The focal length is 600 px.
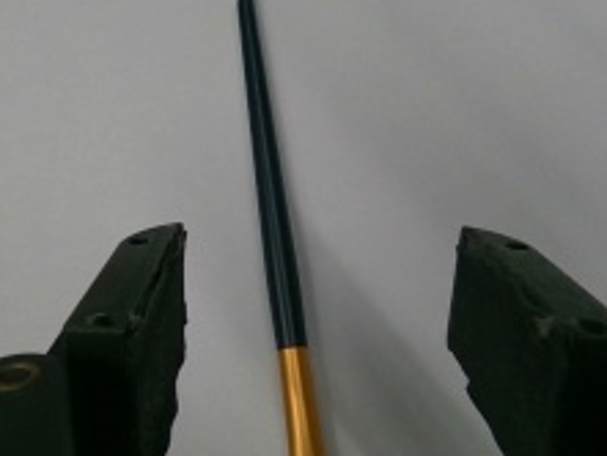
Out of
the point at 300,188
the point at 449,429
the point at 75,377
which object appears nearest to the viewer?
the point at 75,377

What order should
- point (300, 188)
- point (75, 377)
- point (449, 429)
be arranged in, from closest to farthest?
1. point (75, 377)
2. point (449, 429)
3. point (300, 188)

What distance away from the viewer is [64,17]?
186mm

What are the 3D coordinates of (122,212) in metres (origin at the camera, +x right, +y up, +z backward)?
(-0.050, 0.004, -0.163)

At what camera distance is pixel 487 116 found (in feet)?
0.535

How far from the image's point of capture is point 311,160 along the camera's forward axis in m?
0.163

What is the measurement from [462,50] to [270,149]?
61mm

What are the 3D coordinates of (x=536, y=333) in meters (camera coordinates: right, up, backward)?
(0.029, -0.013, -0.077)

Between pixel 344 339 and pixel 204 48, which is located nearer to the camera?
pixel 344 339

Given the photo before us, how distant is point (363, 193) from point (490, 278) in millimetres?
72

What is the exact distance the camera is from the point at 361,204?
15.8 centimetres

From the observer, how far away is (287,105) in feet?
0.555

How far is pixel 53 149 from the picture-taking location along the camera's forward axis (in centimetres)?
17.1

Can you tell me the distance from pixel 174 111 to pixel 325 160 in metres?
0.047

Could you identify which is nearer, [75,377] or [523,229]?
[75,377]

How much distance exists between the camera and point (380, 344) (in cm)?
14.6

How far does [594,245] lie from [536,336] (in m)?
0.084

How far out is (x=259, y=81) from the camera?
170 millimetres

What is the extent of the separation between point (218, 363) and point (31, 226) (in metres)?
0.067

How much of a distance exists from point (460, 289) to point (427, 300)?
0.050 metres

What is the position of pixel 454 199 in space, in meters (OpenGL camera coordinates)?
(0.038, 0.007, -0.156)

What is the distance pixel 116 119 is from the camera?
0.566 feet
